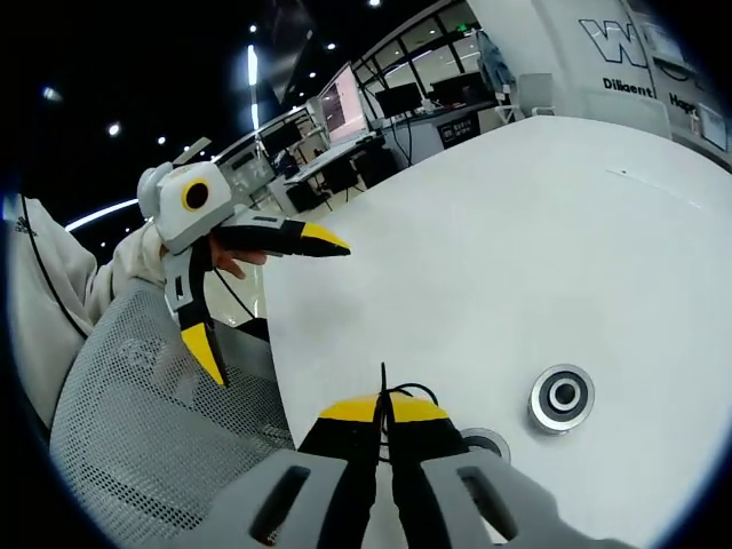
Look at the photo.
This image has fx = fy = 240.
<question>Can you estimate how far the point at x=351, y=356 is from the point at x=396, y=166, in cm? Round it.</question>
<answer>260 centimeters</answer>
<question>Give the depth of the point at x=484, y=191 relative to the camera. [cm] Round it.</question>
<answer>33 centimeters</answer>
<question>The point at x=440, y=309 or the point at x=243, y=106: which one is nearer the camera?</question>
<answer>The point at x=440, y=309</answer>
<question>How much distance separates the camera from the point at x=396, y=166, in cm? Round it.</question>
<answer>243 centimeters</answer>
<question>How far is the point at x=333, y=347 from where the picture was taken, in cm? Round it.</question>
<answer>22 centimeters</answer>
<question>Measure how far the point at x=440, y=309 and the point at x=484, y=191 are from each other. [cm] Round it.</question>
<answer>24 centimeters</answer>
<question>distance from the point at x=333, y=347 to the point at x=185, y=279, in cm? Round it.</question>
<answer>15 centimeters</answer>
